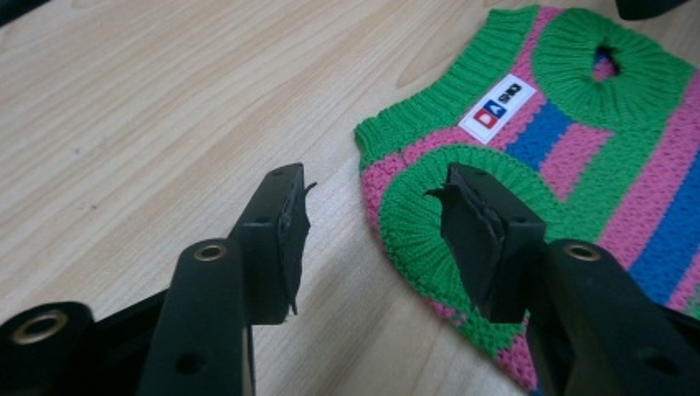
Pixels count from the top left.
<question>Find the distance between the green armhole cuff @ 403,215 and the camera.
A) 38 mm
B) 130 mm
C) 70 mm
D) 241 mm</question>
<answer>B</answer>
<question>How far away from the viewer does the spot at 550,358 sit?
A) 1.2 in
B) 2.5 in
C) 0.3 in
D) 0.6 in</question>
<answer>B</answer>
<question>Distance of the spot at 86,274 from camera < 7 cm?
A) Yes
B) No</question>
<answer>B</answer>
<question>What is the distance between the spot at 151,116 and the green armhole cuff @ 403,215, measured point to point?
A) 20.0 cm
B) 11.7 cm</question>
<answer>B</answer>
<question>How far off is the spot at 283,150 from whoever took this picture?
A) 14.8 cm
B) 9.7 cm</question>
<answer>A</answer>
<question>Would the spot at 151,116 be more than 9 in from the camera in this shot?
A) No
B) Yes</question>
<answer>A</answer>
